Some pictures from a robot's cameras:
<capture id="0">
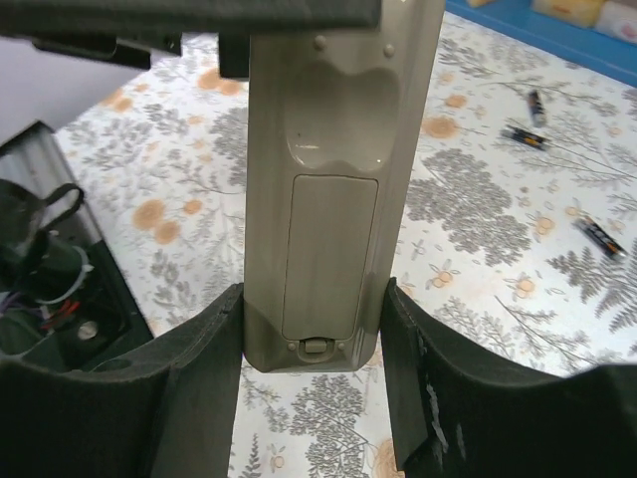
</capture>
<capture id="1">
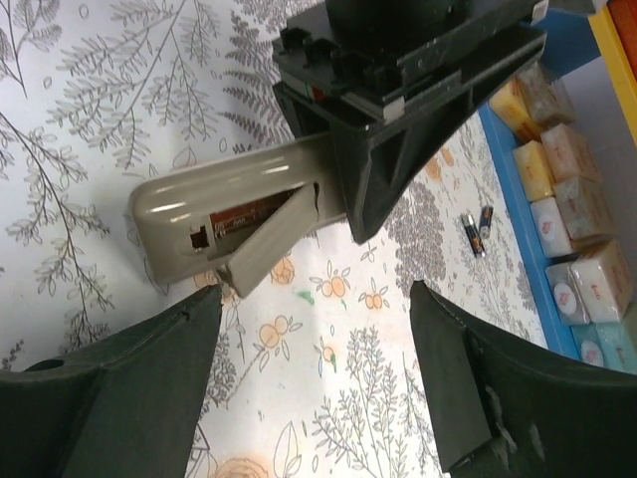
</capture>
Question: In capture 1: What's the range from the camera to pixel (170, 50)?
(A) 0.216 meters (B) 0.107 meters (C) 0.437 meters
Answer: A

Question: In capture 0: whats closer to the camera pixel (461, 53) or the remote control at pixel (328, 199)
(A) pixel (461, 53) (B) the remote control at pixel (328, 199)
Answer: B

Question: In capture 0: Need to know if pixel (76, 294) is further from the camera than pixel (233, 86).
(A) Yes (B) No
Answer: B

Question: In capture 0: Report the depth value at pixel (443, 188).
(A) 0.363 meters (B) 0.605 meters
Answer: A

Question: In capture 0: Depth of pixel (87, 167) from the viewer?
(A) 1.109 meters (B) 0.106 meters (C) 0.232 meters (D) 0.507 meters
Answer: D

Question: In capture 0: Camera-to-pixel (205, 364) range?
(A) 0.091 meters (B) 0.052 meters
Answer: A

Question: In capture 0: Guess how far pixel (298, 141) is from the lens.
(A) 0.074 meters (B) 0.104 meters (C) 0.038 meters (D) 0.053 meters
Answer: B

